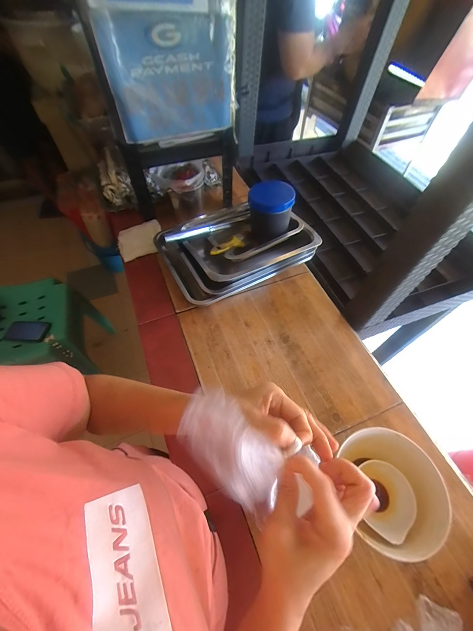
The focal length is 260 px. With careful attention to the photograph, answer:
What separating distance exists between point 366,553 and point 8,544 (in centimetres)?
52.8

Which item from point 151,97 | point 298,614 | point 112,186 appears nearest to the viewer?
point 298,614

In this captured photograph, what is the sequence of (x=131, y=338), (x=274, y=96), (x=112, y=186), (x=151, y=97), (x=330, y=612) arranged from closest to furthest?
1. (x=330, y=612)
2. (x=151, y=97)
3. (x=112, y=186)
4. (x=274, y=96)
5. (x=131, y=338)

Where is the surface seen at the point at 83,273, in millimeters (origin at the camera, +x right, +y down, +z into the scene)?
(-1077, -296, 1851)

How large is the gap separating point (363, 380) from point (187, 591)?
0.51m

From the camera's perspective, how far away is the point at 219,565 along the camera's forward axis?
36.1 cm

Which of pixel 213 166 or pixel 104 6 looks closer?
pixel 104 6

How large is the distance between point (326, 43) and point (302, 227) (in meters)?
0.79

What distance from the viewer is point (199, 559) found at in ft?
0.92

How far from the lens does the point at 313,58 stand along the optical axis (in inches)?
38.20

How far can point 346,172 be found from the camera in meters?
1.14

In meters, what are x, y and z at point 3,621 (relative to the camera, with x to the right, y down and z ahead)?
(-0.117, 0.154, 0.132)

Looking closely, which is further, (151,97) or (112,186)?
(112,186)

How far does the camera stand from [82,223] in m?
1.51

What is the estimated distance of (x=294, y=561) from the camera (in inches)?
8.51

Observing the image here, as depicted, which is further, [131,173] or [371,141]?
[371,141]

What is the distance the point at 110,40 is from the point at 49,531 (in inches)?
28.18

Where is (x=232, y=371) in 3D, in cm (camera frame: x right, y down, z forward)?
(-1.0, 13.2, 61.8)

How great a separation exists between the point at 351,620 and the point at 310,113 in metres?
1.97

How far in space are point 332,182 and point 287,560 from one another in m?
1.19

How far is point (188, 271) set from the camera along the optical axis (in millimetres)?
781

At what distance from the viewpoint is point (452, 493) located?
0.48m

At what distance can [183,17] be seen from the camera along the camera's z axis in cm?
48.6
